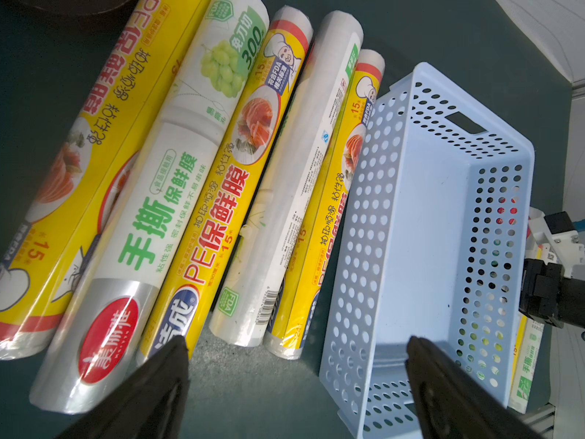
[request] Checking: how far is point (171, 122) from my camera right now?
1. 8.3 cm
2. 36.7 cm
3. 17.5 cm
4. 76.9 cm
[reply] 3
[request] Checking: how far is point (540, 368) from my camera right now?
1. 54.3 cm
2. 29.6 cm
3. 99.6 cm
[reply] 1
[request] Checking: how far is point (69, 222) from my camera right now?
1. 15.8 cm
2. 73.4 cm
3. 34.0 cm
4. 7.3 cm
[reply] 1
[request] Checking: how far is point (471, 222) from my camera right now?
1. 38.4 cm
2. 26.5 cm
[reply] 1
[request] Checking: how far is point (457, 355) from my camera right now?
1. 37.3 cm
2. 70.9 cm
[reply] 1
